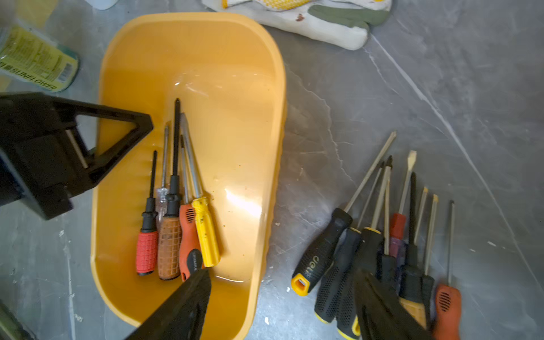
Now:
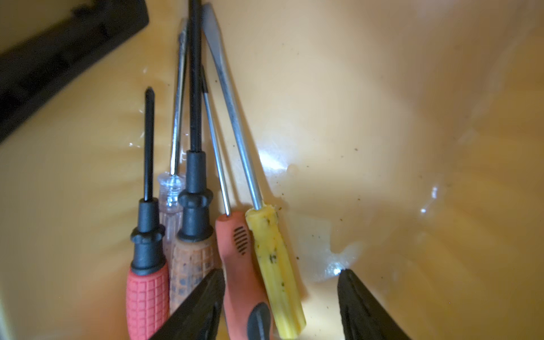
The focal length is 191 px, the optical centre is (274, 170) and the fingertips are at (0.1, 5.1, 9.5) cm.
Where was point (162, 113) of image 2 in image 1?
[159, 160]
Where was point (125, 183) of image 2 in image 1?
[140, 191]
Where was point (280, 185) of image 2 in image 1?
[211, 187]
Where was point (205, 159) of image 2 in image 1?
[179, 179]
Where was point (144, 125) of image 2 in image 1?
[152, 166]
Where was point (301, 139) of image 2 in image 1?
[219, 164]
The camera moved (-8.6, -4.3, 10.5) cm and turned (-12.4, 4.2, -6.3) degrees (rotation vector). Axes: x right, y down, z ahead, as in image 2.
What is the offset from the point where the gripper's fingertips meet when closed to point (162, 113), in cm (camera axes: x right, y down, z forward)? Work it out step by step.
In image 1: (159, 160)
Lens distortion: small
With the camera's turn undone = (159, 160) rotated by (12.4, -4.2, 6.3) degrees = (138, 101)
Shift in x = 138 − 162 = -24 px
Pixels from centre = 138 − 274 = -136 px
Depth = (focal length × move right − pixels from centre × move ahead) ÷ shift = (191 × (-8.6) − (-136) × 10.5) ÷ (-24) = (-1642.6 − (-1428)) ÷ (-24) = -214.6 ÷ (-24) = 8.9 cm
Right of the camera = (x − centre x) × depth ÷ focal length = (162 − 274) × 8.9 ÷ 191 = -5.2 cm
Down from the camera = (y − centre y) × depth ÷ focal length = (113 − 170) × 8.9 ÷ 191 = -2.7 cm
Offset = (right, down, depth) − fingertips = (-5.2, -2.7, 8.9) − (0.1, 5.1, 9.5) = (-5.3, -7.8, -0.6) cm
Between the fingers? no
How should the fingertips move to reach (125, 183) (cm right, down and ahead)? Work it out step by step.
In image 1: (140, 191)
Lens distortion: small
With the camera's turn undone = (140, 191) rotated by (12.4, -4.2, 6.3) degrees = (117, 133)
Shift in y = 133 − 183 = -50 px
Pixels from centre = 133 − 170 = -37 px
Depth = (focal length × move down − pixels from centre × move ahead) ÷ shift = (191 × (-4.3) − (-37) × 10.5) ÷ (-50) = (-821.3 − (-388.5)) ÷ (-50) = -432.8 ÷ (-50) = 8.7 cm
Right of the camera = (x − centre x) × depth ÷ focal length = (125 − 274) × 8.7 ÷ 191 = -6.8 cm
Down from the camera = (y − centre y) × depth ÷ focal length = (183 − 170) × 8.7 ÷ 191 = 0.6 cm
Offset = (right, down, depth) − fingertips = (-6.8, 0.6, 8.7) − (0.1, 5.1, 9.5) = (-6.9, -4.5, -0.8) cm
Between the fingers? no
